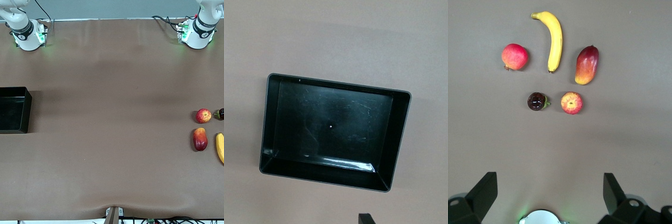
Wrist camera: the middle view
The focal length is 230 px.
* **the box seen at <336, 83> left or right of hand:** right
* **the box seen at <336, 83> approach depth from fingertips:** 389 mm
